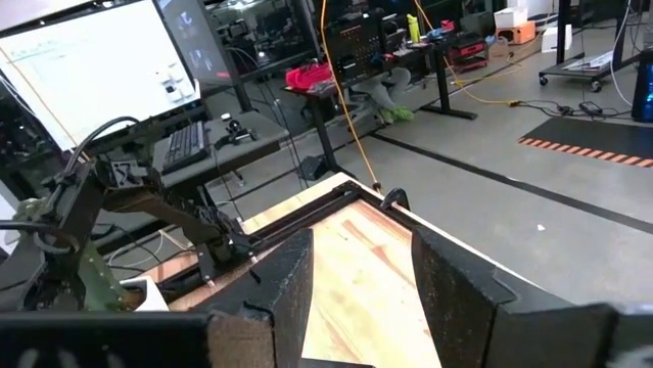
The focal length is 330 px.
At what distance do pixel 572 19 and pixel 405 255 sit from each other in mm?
4896

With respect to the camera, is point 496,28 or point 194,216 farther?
point 496,28

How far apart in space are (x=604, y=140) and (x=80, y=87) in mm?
4165

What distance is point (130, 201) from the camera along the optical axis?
48.4 cm

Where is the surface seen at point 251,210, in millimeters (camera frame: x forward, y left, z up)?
(2933, 657, -229)

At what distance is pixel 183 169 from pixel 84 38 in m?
2.545

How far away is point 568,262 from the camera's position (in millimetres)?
1574

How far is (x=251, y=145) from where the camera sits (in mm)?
1103

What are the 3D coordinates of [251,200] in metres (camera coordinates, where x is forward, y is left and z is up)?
(3.093, 0.692, -0.156)

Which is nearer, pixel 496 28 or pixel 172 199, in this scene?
pixel 172 199

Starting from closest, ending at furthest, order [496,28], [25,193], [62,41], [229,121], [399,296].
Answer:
1. [399,296]
2. [229,121]
3. [62,41]
4. [25,193]
5. [496,28]

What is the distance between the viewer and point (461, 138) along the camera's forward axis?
3.038 metres

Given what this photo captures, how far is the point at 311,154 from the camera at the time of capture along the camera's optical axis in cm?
362.5

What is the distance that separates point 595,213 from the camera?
1793mm

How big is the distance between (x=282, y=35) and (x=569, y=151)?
2.859 meters

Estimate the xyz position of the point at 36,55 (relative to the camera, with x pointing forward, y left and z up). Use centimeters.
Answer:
(263.8, 230.0, 101.6)

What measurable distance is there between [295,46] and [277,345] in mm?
3869

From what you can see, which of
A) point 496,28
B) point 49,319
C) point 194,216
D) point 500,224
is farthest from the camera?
point 496,28

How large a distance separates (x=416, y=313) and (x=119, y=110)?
326.9 cm

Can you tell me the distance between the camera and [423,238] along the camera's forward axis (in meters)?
0.093

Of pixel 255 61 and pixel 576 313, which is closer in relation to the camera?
pixel 576 313

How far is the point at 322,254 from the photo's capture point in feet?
2.408

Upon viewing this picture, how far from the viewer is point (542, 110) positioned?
306.4cm
